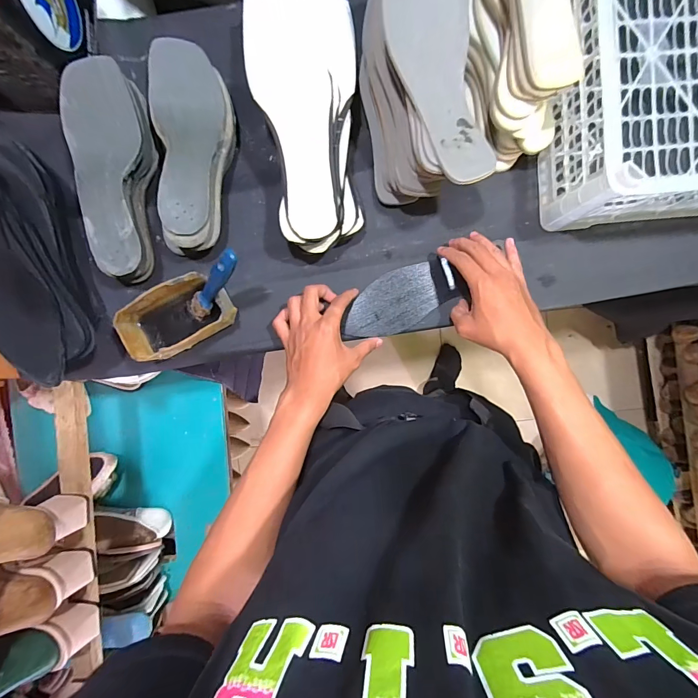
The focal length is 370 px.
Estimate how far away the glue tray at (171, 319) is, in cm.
48.2
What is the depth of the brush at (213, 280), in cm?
43.3
